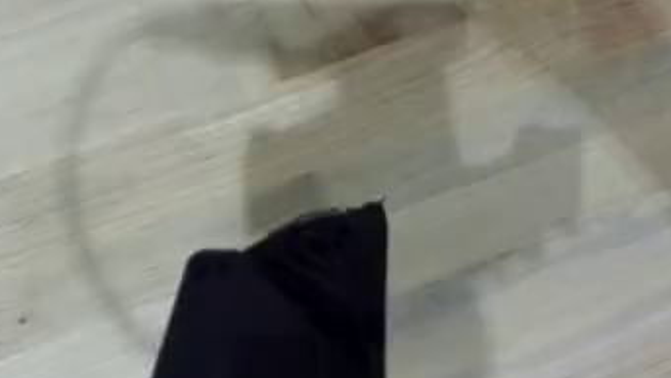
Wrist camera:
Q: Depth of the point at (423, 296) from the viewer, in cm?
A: 42.0cm
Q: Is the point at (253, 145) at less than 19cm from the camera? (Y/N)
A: N
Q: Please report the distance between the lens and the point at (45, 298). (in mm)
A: 407mm
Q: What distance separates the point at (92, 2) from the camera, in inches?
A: 15.2in
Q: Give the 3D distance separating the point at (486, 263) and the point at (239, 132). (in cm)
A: 16.2cm
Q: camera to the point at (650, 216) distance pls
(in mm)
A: 421mm
